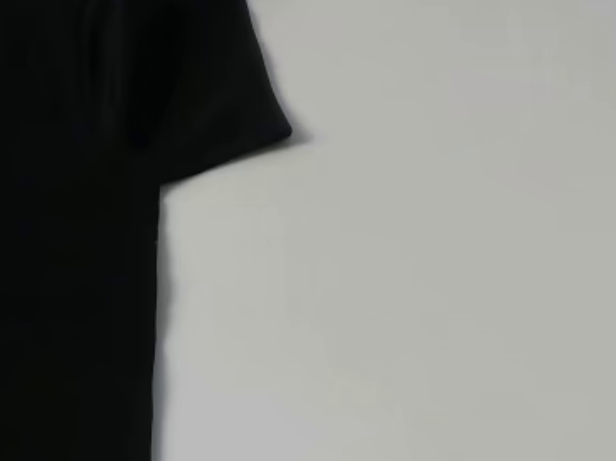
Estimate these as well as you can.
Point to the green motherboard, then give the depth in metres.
I don't see the green motherboard anywhere in the frame.
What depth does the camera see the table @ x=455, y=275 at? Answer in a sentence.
I'd say 0.491 m.
